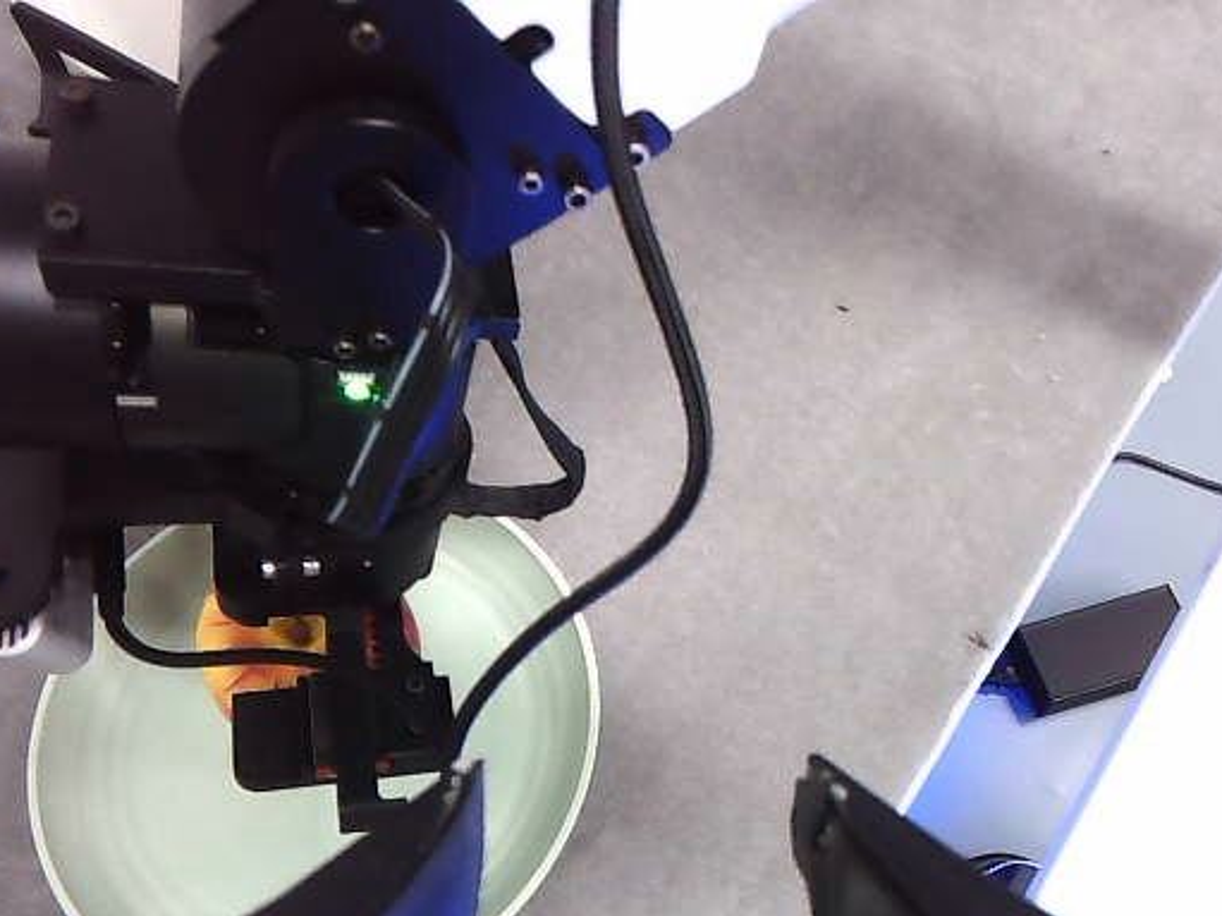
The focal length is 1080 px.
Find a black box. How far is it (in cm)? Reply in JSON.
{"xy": [1091, 646], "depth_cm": 120.9}
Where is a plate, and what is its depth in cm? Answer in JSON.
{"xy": [541, 692], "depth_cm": 41.2}
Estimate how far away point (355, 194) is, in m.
0.182
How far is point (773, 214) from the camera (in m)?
0.504
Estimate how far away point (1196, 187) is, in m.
0.505
